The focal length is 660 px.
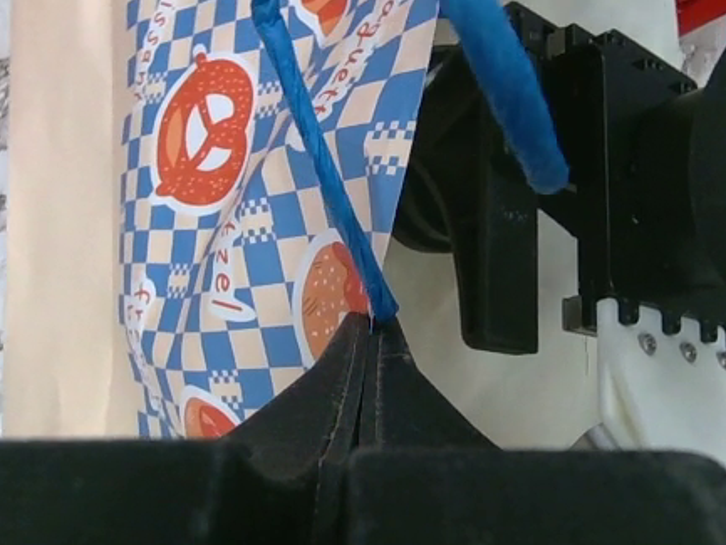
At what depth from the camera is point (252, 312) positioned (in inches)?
7.78

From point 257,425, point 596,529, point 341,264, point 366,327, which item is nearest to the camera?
point 596,529

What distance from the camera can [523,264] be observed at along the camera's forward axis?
18.3 cm

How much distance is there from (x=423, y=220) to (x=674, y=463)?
23.9 centimetres

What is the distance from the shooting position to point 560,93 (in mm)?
190

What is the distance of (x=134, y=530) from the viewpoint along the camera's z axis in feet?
0.107

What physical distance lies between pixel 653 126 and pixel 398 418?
0.427 ft

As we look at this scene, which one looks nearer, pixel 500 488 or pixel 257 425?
pixel 500 488

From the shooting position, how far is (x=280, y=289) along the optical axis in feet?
0.613

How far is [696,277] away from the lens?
0.174 metres

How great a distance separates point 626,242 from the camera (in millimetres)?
173

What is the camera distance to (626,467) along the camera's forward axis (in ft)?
0.109

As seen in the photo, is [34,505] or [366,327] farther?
[366,327]

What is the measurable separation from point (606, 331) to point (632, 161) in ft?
0.159

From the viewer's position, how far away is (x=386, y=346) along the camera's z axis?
119 millimetres

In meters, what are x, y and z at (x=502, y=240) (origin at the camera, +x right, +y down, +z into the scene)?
(0.039, -0.009, 0.180)

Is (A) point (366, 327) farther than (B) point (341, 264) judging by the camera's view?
No

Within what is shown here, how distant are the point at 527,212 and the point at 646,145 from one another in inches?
1.46

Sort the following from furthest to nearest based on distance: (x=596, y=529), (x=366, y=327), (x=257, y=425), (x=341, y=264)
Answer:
(x=341, y=264), (x=366, y=327), (x=257, y=425), (x=596, y=529)

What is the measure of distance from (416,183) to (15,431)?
0.919ft

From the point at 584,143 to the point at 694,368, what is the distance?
7.1cm

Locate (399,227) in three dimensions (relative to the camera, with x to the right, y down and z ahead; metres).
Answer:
(0.016, -0.020, 0.281)

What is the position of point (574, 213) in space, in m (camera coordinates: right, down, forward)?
(0.059, -0.016, 0.180)
